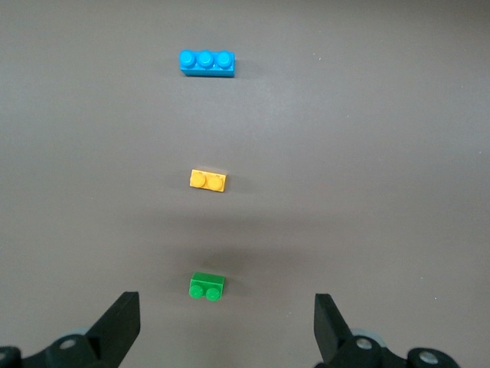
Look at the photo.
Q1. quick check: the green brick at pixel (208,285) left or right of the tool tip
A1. Pretty sure it's left.

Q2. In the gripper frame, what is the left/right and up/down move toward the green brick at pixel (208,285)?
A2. In the gripper's frame, pointing the fingers straight at the green brick at pixel (208,285) calls for a shift of 6.4 centimeters to the left and 16.0 centimeters down.

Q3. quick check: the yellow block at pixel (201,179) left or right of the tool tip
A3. Pretty sure it's left.

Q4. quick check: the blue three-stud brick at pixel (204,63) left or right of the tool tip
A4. Pretty sure it's left.

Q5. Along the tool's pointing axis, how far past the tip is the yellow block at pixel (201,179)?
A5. Roughly 37.4 centimeters.

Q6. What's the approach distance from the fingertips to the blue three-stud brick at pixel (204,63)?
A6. 37.0 centimeters in the pointing direction.

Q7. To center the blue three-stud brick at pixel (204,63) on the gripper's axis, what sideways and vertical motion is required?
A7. The gripper should go 6.4 centimeters to the left and 24.5 centimeters up.

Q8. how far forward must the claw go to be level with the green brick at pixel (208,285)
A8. 38.9 centimeters from the fingertips.

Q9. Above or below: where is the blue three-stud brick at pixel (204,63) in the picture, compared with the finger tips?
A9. In the picture, the blue three-stud brick at pixel (204,63) is above the finger tips.

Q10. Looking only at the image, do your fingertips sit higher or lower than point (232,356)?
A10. In the image, the fingertips appear higher than point (232,356).

